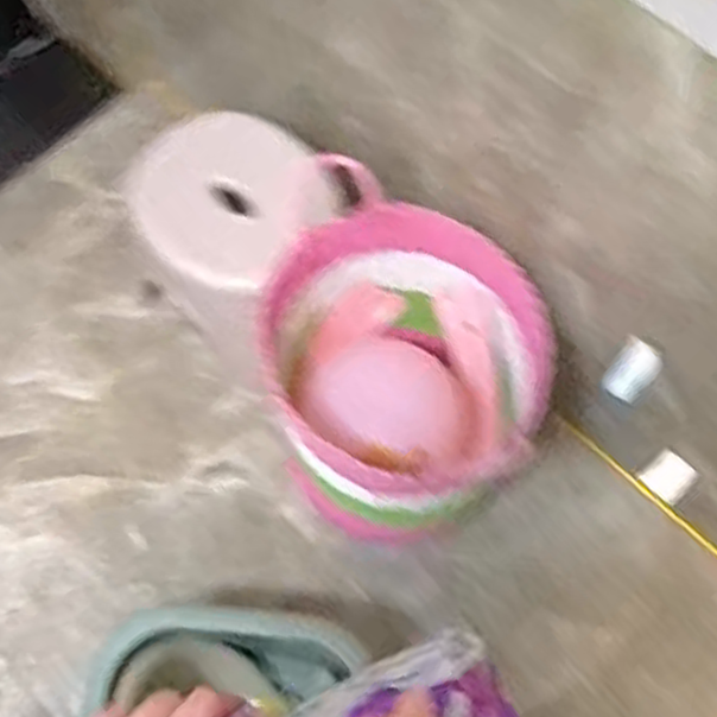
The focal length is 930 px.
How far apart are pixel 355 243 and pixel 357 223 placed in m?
0.028

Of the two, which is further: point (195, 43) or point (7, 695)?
point (195, 43)

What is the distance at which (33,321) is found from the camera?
59.80 inches

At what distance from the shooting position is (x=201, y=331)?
1.475 metres

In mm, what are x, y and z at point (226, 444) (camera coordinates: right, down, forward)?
(-196, 128, 1396)

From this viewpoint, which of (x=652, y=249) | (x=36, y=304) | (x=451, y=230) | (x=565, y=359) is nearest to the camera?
(x=652, y=249)

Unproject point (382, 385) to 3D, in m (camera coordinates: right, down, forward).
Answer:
(0.035, 0.038, 1.328)

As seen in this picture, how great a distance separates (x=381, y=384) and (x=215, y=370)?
279mm

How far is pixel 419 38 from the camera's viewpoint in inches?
40.77

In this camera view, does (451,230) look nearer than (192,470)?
Yes

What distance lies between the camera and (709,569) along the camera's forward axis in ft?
4.274

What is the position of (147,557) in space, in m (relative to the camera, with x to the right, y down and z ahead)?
(-0.302, 0.286, 1.355)

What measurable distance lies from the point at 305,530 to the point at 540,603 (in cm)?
35.3

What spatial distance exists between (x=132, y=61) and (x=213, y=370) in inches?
25.47

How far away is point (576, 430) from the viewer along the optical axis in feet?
4.502

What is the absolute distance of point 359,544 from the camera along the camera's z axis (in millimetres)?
1293

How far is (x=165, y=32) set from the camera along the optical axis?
1.636m

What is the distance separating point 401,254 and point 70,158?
710 mm

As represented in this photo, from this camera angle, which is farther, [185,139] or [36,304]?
[36,304]

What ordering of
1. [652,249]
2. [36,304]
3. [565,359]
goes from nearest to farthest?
[652,249]
[565,359]
[36,304]

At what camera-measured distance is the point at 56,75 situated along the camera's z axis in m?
1.752

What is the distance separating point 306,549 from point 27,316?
0.607 m

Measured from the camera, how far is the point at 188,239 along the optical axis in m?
1.300
